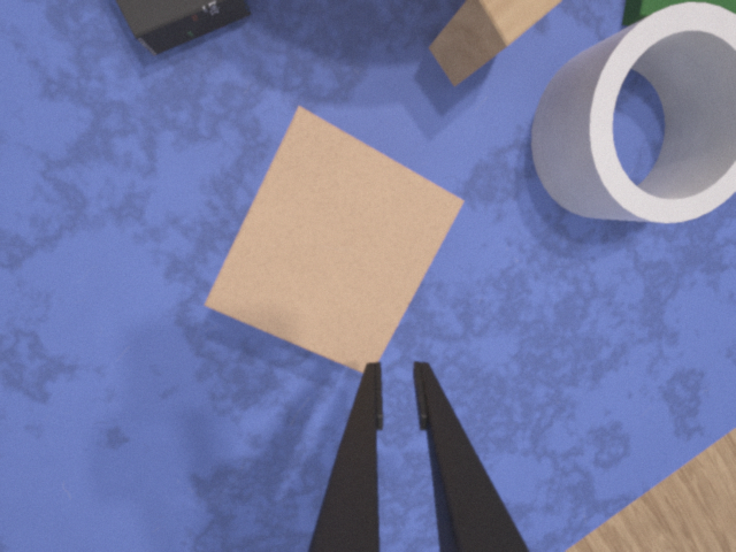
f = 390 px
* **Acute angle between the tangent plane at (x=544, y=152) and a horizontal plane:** 90 deg
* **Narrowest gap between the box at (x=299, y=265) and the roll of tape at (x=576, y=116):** 67 mm
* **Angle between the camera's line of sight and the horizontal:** 76 deg
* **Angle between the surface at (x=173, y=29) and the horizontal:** 90 deg
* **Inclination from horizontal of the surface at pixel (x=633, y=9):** 90 deg
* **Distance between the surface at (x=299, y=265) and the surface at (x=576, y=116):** 149 mm
